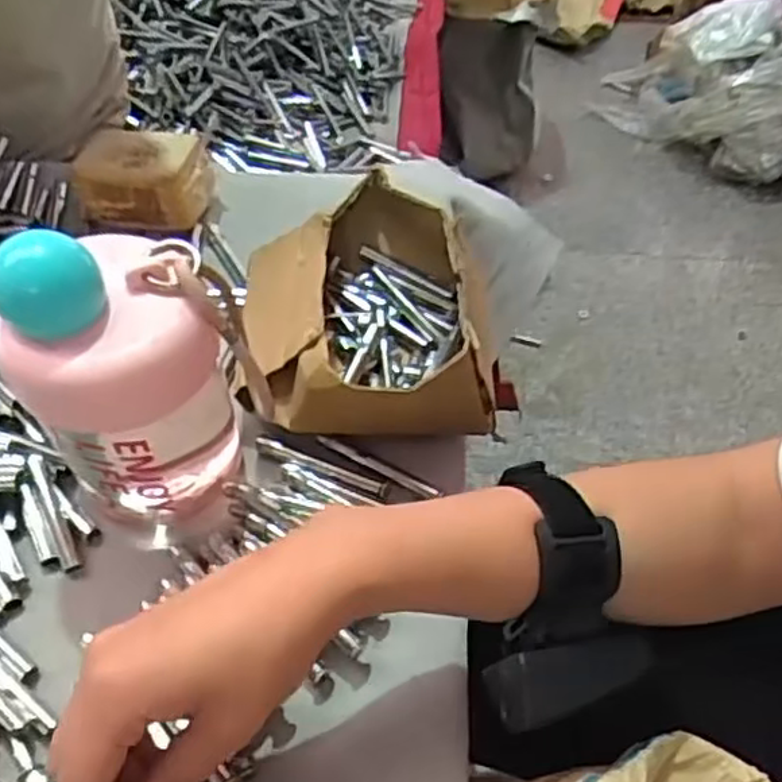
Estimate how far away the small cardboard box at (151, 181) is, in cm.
55.4
